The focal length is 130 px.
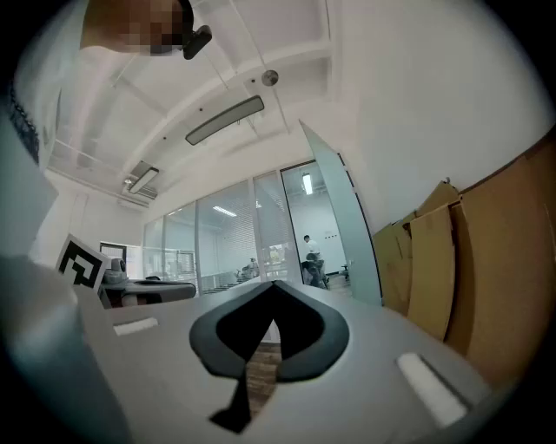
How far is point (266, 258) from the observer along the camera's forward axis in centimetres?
151.7

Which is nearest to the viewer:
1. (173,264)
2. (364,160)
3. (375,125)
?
(375,125)

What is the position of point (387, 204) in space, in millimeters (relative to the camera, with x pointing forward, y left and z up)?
(1158, -1180, 145)

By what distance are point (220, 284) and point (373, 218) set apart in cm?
208.9

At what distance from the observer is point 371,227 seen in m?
1.24

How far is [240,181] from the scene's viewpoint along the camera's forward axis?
1874mm

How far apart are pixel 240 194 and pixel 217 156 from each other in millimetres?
1049

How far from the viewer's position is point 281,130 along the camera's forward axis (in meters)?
1.90

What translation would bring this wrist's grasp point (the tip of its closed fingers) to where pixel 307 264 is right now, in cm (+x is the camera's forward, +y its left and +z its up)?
(127.6, -34.0, -46.2)

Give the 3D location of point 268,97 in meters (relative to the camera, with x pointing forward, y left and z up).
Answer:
(1.777, 0.139, 2.072)

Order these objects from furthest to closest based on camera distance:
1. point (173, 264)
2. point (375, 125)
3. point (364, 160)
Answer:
point (173, 264), point (364, 160), point (375, 125)

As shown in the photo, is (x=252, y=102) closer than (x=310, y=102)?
Yes

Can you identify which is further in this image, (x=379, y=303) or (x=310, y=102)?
(x=310, y=102)

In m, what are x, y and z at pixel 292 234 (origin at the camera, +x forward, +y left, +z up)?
(1.498, -0.177, -0.196)

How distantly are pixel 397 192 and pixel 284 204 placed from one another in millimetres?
1217

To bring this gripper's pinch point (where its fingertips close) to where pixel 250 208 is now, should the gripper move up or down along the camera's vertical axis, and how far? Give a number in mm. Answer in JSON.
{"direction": "up", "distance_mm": 176}

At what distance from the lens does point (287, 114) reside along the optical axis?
195.0cm

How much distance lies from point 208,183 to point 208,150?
2.800ft

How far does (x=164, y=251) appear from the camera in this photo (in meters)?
2.09

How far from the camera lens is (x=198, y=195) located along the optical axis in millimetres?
2094

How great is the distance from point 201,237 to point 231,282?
848 mm

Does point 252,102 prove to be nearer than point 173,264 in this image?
Yes

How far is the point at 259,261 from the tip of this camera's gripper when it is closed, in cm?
149.9

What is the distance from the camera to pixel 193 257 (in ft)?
6.01

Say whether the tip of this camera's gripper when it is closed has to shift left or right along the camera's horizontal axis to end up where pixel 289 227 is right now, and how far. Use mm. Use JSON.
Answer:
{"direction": "right", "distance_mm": 156}

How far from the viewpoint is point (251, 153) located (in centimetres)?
195.4

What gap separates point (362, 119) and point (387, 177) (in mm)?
722
